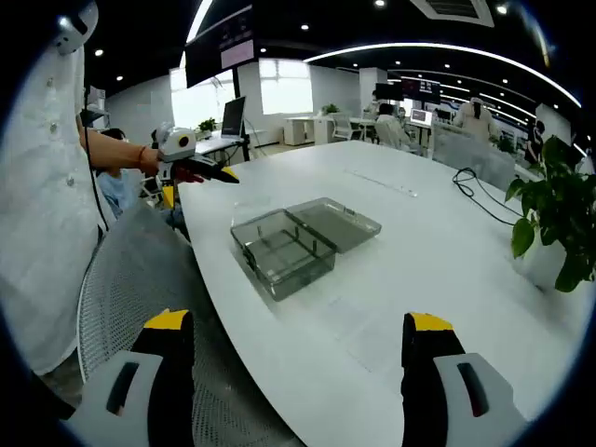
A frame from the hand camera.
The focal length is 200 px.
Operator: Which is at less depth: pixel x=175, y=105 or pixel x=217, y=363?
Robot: pixel x=217, y=363
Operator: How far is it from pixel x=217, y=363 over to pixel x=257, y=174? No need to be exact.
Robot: 655 millimetres
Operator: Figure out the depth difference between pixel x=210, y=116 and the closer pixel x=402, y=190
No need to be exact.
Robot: 3326 millimetres
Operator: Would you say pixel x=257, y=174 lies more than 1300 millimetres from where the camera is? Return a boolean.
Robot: false
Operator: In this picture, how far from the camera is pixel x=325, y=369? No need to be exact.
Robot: 177 millimetres
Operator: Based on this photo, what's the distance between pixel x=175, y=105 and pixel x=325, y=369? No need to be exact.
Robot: 5236 millimetres
